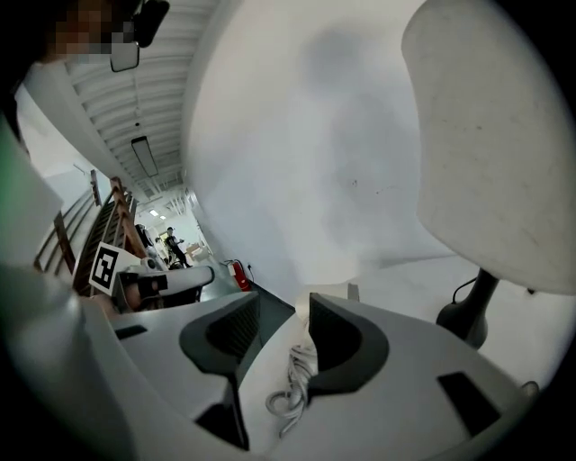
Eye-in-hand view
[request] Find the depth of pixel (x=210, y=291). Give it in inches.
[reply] about 87.0 in
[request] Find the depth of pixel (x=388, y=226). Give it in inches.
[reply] about 13.3 in
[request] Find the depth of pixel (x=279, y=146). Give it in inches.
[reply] about 19.4 in
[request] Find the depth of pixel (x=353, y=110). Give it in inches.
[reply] about 10.5 in
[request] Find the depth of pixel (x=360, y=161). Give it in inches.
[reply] about 12.7 in
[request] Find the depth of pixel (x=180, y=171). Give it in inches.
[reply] about 107.9 in
